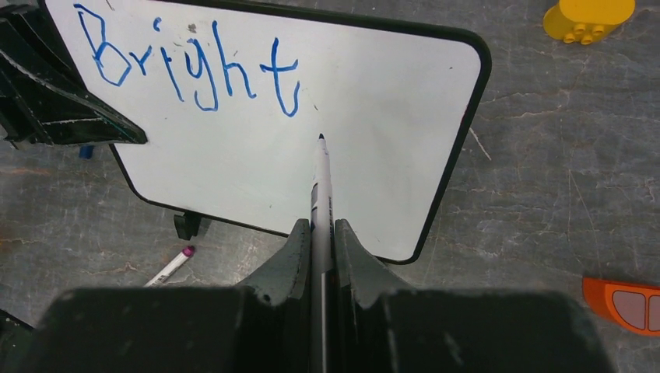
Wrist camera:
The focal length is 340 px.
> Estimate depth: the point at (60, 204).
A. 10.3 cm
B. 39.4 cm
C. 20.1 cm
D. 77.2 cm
B.
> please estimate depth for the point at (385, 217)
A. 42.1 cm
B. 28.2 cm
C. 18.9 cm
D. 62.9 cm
B.
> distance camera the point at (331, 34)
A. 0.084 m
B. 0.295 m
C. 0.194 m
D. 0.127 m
C.
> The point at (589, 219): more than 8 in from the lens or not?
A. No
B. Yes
B.
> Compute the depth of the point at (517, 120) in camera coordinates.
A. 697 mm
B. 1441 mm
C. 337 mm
C.
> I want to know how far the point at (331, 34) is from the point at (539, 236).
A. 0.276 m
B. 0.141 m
A.
